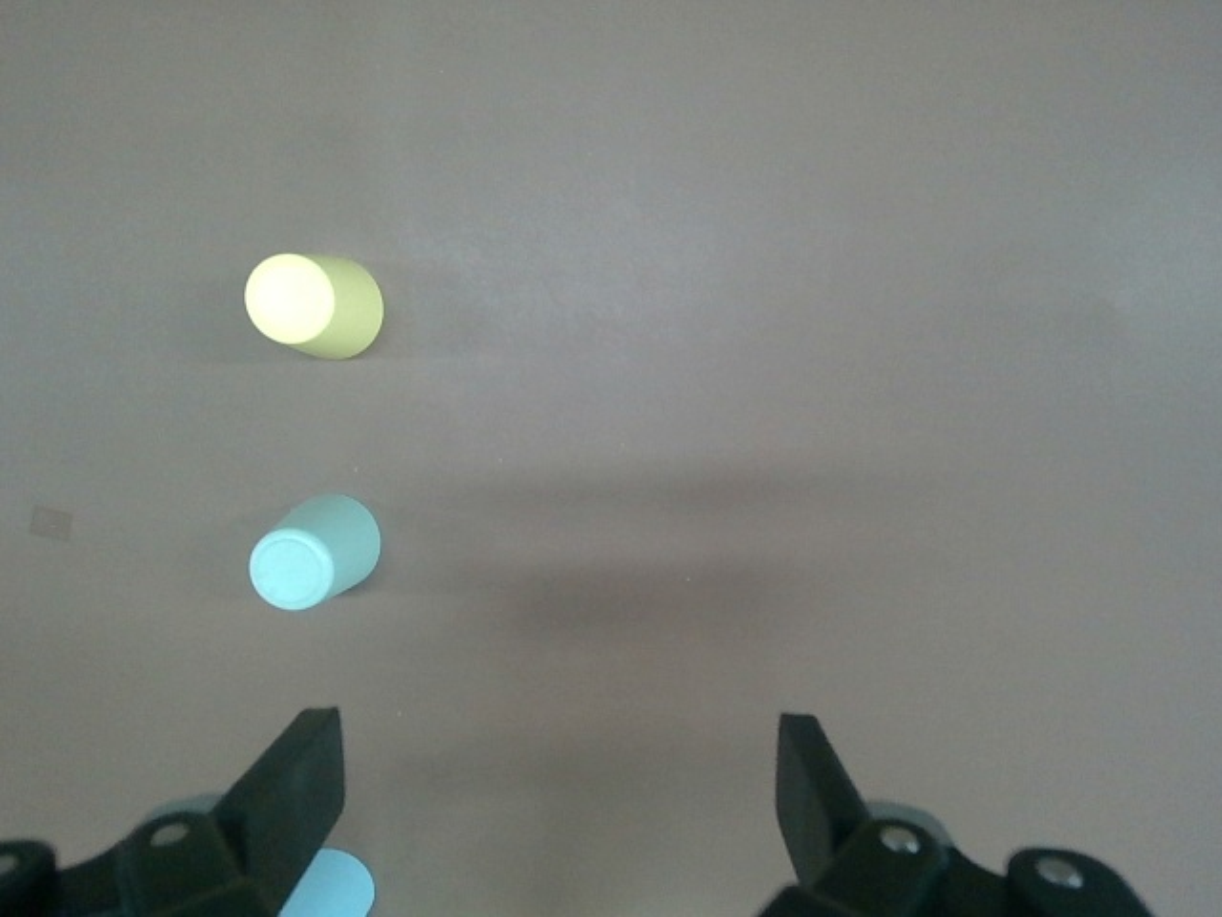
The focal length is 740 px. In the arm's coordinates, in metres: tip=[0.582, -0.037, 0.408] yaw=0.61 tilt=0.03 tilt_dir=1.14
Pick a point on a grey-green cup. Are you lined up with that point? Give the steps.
Grey-green cup: pixel (316, 551)
Going straight down, the gripper lands at: (584, 484)
Error right in the picture ≈ -0.177 m
Error up in the picture ≈ -0.029 m
Picture right, in the arm's axes = (cos(yaw), sin(yaw)) = (cos(0.61), sin(0.61)) = (0.820, 0.573)
Picture up, in the arm's axes = (-sin(yaw), cos(yaw)) = (-0.573, 0.820)
Move = error right × picture right + error up × picture up = -0.177 × (0.820, 0.573) + (-0.029) × (-0.573, 0.820) = (-0.129, -0.125) m
Target = tip + move = (0.582, -0.037) + (-0.129, -0.125) = (0.453, -0.162) m
Length of the move = √((-0.129)² + (-0.125)²) = 0.180 m
Lined up (within 0.02 m)? 0.180 ≥ 0.02, so no
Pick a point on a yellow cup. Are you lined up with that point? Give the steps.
Yellow cup: pixel (316, 306)
Going straight down, the gripper lands at: (584, 484)
Error right in the picture ≈ -0.167 m
Error up in the picture ≈ 0.129 m
Picture right, in the arm's axes = (cos(yaw), sin(yaw)) = (cos(0.61), sin(0.61)) = (0.820, 0.573)
Picture up, in the arm's axes = (-sin(yaw), cos(yaw)) = (-0.573, 0.820)
Move = error right × picture right + error up × picture up = -0.167 × (0.820, 0.573) + 0.129 × (-0.573, 0.820) = (-0.211, 0.010) m
Target = tip + move = (0.582, -0.037) + (-0.211, 0.010) = (0.371, -0.027) m
Length of the move = √((-0.211)² + 0.010²) = 0.211 m
Lined up (within 0.02 m)? 0.211 ≥ 0.02, so no
